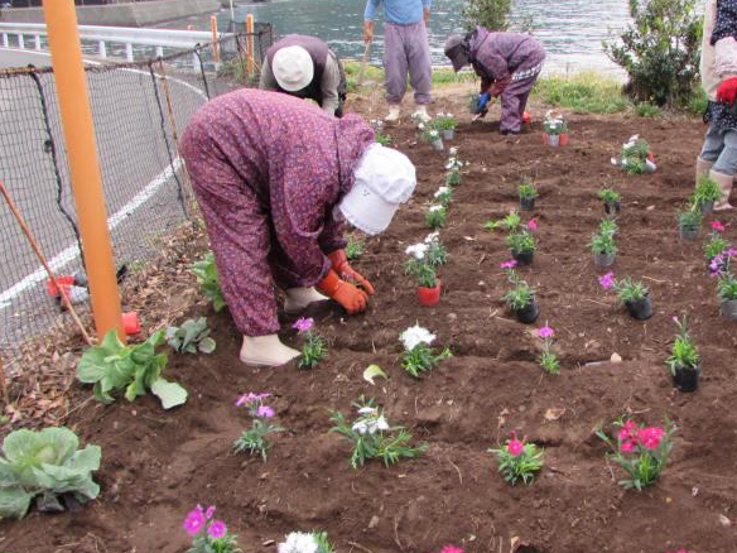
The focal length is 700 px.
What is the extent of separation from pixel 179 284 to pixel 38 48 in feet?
65.4

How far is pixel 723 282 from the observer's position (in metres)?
3.40

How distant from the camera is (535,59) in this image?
24.1 feet

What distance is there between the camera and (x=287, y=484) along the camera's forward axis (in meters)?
2.71

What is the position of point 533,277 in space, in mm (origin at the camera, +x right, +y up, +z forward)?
(993, -3, 4158)

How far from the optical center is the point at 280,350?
3.51 meters

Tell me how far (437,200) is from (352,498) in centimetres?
334

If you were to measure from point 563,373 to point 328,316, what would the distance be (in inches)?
54.4

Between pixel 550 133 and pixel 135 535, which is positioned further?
pixel 550 133

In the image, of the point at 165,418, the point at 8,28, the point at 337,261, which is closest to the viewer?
the point at 165,418

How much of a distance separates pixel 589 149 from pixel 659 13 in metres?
2.91

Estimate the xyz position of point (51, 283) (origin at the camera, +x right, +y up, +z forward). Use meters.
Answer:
(-1.60, -0.02, 3.83)

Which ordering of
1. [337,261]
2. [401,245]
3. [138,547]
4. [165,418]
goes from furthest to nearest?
[401,245], [337,261], [165,418], [138,547]

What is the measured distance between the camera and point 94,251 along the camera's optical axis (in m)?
3.38

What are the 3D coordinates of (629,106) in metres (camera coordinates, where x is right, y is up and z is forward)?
(3.34, 2.18, 8.58)

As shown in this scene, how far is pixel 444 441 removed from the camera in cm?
286

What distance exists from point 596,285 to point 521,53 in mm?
4289

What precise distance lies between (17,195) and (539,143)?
195 inches

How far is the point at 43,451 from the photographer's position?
2.69 m

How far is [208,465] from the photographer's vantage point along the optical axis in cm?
288

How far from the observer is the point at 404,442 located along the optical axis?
9.13 ft

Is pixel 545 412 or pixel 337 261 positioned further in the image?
pixel 337 261

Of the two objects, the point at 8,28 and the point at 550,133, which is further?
the point at 8,28
